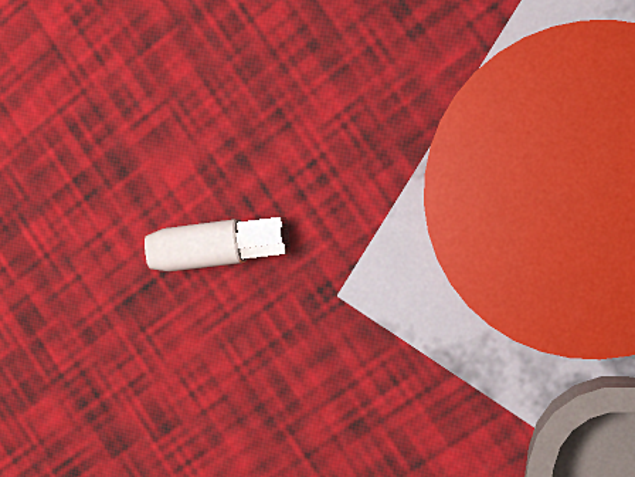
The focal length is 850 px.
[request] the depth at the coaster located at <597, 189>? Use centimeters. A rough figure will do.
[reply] About 25 cm.
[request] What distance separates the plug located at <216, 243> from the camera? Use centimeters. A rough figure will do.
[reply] About 27 cm.
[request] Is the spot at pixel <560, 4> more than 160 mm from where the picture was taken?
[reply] Yes.
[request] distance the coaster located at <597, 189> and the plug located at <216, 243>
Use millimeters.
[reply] About 118 mm.
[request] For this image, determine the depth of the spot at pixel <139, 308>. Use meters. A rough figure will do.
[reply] About 0.29 m.
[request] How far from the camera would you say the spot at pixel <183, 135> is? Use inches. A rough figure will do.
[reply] About 11 in.
